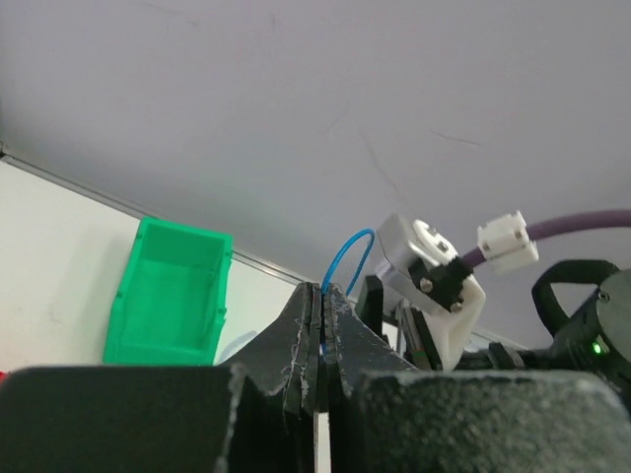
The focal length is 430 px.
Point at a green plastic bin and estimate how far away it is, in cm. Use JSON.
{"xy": [170, 309], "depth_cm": 57.0}
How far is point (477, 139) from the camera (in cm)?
53.1
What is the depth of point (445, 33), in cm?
45.6
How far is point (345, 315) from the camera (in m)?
0.109
